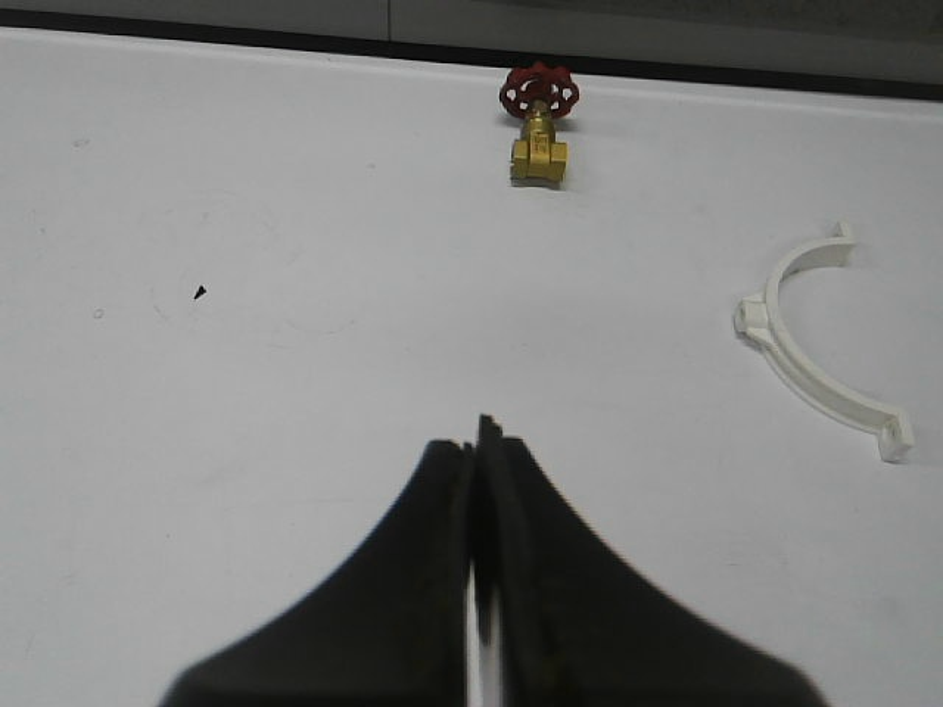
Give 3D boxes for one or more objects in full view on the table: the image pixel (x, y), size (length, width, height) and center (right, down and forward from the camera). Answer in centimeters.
white curved plastic part: [758, 318], [14.3, 7.5, 1.8], [18.3, -1.2, 40.0] cm

